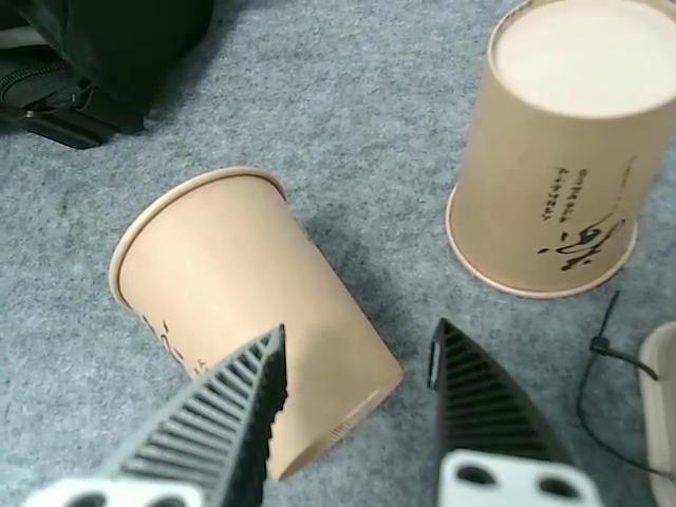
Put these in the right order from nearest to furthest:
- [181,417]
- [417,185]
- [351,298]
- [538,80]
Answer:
[181,417]
[538,80]
[351,298]
[417,185]

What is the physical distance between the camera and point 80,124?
0.869ft

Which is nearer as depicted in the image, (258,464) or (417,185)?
(258,464)

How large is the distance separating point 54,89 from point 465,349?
246 mm

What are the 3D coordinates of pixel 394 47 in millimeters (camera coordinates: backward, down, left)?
(-280, -122, -34)

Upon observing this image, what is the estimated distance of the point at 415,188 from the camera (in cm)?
23.1

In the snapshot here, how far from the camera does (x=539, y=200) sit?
0.15 m

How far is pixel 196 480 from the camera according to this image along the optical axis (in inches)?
3.02

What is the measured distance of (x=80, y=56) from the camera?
23.2 centimetres

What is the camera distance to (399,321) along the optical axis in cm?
20.1

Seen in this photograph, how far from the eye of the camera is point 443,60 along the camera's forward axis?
0.877 ft

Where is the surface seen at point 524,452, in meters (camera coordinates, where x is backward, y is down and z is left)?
(-0.079, 0.032, -0.031)

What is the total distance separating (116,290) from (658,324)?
0.20 meters

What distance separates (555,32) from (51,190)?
27.4 cm

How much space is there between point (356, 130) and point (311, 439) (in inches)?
6.69

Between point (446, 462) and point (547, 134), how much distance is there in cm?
9.4

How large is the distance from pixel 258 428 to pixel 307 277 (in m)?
0.07

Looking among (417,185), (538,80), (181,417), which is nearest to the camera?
(181,417)

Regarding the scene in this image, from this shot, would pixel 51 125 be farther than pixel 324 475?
Yes

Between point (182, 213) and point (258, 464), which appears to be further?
point (182, 213)

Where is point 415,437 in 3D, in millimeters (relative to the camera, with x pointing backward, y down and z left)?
(-179, 69, -30)

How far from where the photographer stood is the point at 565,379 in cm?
17.8

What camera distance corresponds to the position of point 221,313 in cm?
14.8
